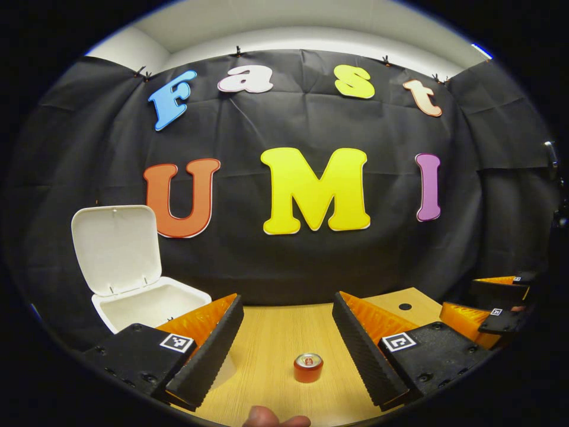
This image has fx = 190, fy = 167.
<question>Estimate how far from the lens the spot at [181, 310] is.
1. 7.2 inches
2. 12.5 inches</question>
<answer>2</answer>
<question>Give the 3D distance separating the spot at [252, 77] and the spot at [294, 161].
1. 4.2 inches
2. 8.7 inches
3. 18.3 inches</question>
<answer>3</answer>
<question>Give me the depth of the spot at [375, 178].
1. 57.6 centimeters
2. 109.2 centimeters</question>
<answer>1</answer>
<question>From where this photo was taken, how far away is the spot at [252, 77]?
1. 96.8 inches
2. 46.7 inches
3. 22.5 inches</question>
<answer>3</answer>
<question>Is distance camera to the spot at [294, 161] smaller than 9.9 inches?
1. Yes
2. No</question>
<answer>2</answer>
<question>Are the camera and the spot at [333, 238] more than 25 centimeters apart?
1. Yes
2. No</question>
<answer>1</answer>
